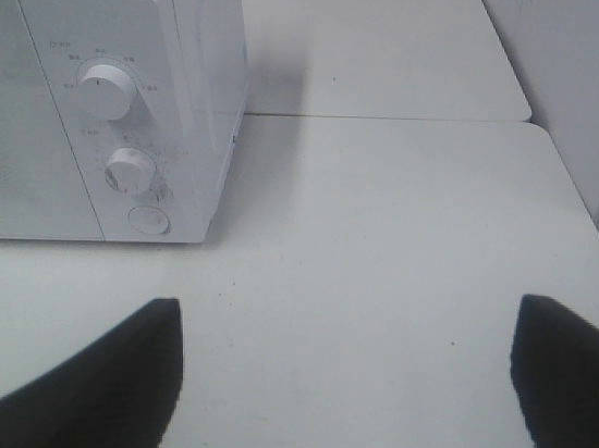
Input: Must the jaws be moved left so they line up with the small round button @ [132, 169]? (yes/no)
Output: Yes.
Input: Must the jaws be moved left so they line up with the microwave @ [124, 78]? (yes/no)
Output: Yes.
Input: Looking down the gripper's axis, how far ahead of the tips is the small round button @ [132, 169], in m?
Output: Approximately 0.316m.
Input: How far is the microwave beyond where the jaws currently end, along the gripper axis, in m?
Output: Approximately 0.301m.
